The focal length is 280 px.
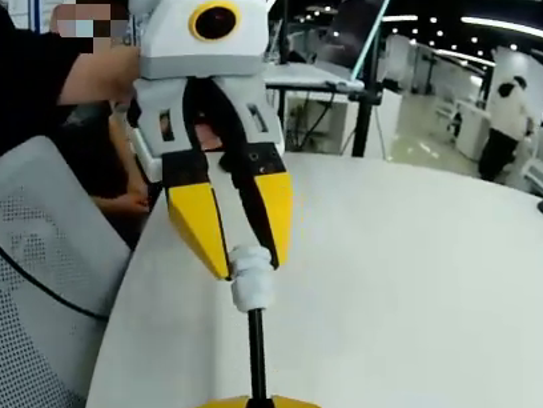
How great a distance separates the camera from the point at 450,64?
4.033 metres

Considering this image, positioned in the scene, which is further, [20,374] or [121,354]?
[121,354]

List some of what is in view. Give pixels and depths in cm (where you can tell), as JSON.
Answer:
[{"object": "cable", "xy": [257, 356]}, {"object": "gland", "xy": [250, 279], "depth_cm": 12.1}]

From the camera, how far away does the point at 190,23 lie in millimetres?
127

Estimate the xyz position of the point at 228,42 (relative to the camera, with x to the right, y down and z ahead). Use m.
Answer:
(-0.023, -0.097, 0.146)

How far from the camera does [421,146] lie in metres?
3.284

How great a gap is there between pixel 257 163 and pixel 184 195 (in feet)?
0.144

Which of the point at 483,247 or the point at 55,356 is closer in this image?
the point at 55,356

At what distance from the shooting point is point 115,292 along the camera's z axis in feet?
0.799

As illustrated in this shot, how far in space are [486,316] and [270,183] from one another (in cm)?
28.6

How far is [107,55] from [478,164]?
410.4cm

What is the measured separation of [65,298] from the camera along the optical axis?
7.24 inches

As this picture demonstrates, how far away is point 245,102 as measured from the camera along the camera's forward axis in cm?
17.2

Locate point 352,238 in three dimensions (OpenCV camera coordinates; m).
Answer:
(0.097, 0.038, 0.327)

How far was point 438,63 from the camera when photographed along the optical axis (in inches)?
166.29

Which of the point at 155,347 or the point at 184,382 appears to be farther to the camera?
the point at 155,347

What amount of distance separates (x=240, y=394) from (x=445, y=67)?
587.0 cm

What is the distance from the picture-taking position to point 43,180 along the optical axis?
19.8 cm
